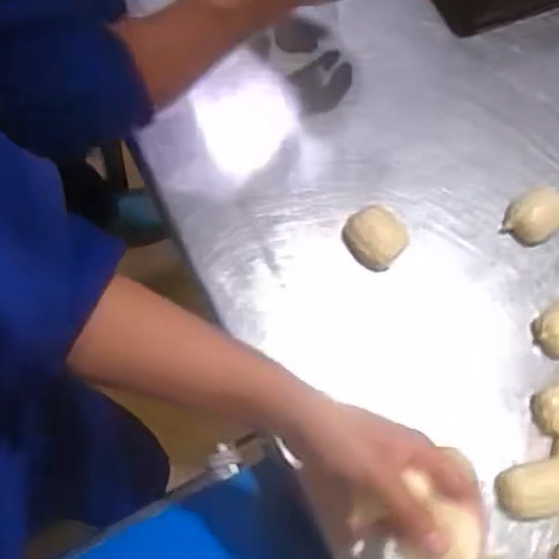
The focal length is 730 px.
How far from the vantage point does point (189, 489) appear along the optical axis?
2.289 ft

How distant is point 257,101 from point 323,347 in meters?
0.26

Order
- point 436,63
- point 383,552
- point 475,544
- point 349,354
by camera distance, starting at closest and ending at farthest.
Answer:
point 475,544, point 383,552, point 349,354, point 436,63

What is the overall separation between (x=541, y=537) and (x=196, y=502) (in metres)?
0.30

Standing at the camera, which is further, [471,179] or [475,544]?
[471,179]

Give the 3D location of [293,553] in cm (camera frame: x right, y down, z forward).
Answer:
(1.2, 25.3, 68.6)

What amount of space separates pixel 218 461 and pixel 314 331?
0.530 ft

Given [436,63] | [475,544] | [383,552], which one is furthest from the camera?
[436,63]

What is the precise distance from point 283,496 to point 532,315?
0.29m

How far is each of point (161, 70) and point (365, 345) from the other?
30.5 cm

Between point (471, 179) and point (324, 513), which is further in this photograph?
point (471, 179)

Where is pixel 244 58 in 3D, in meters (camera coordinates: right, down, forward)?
(-0.037, -0.232, 0.757)

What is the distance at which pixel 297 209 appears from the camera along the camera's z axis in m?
0.70

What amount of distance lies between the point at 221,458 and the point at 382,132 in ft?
1.18

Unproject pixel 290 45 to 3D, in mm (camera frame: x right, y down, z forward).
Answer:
(12, -255, 789)

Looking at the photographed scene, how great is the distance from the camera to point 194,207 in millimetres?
693

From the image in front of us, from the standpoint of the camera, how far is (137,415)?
1.24 meters

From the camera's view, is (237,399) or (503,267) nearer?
(237,399)

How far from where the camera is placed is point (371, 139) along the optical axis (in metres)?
0.73

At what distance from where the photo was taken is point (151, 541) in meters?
0.68

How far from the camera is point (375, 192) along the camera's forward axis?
28.17 inches

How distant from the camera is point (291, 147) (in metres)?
0.72

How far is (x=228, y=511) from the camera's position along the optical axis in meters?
0.70
